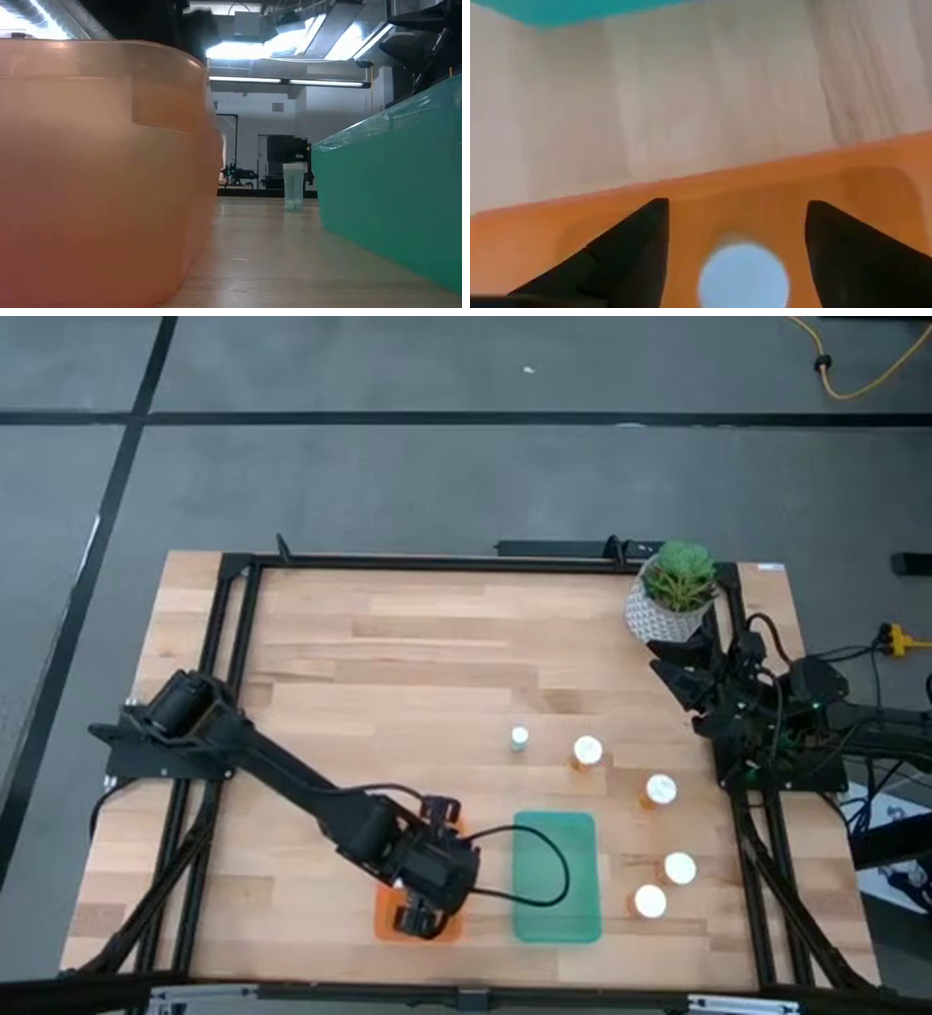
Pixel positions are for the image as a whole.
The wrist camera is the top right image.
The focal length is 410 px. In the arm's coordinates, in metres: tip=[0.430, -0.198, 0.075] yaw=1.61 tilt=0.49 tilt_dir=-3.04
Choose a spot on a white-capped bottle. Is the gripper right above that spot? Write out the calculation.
White-capped bottle: pixel (744, 289)
Where the gripper would land: (731, 216)
Error right in the image ≈ 0.001 m
Error up in the image ≈ -0.020 m
Image right, in the arm's axes = (cos(yaw), sin(yaw)) = (cos(1.61), sin(1.61)) = (-0.039, 0.999)
Image up, in the arm's axes = (-sin(yaw), cos(yaw)) = (-0.999, -0.039)
Move = error right × image right + error up × image up = 0.001 × (-0.039, 0.999) + (-0.020) × (-0.999, -0.039) = (0.020, 0.002) m
Goal = tip + move = (0.430, -0.198) + (0.020, 0.002) = (0.450, -0.196) m
Distance to move = √(0.020² + 0.002²) = 0.02010 m
Lined up (within 0.02 m)? 0.02010 ≥ 0.02, so no
